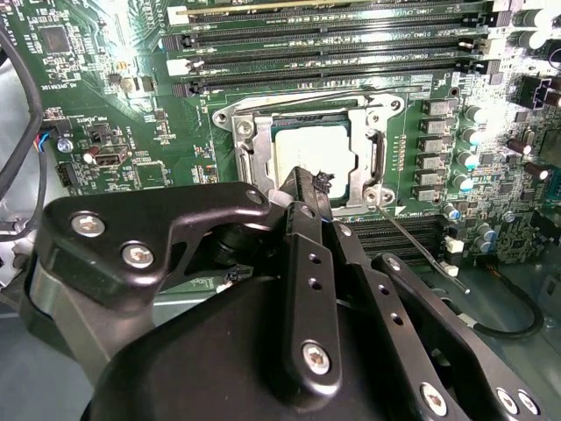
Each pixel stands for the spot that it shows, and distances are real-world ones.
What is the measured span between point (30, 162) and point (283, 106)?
157 millimetres

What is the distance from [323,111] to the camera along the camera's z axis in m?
0.18

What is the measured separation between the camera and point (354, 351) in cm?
7.8

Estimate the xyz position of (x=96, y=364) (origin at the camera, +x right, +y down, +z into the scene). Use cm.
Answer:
(-3.2, 2.8, 6.1)

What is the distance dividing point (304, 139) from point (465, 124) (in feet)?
0.30

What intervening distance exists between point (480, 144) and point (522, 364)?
0.400 feet

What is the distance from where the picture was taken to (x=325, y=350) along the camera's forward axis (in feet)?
0.22

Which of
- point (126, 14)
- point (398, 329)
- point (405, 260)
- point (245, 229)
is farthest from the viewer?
point (405, 260)

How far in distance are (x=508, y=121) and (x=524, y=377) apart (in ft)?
0.45

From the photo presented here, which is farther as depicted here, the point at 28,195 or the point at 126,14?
the point at 28,195

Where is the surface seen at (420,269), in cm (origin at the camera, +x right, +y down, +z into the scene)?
(9.9, 4.3, 24.1)

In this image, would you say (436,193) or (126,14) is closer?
(126,14)

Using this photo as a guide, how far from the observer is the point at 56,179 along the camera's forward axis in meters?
0.21

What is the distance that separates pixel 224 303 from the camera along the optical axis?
0.249ft

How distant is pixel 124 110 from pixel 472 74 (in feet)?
0.61

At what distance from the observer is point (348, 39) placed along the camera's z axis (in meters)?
0.17

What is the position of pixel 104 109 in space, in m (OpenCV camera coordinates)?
(-0.092, -0.053, 0.182)

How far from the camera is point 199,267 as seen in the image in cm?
10.7

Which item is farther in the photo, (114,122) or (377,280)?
(114,122)

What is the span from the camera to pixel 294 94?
0.18 metres

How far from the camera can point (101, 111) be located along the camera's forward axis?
0.18 meters

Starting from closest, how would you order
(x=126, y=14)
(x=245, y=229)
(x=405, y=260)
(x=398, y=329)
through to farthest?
(x=398, y=329), (x=245, y=229), (x=126, y=14), (x=405, y=260)

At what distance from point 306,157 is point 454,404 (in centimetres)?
14.3
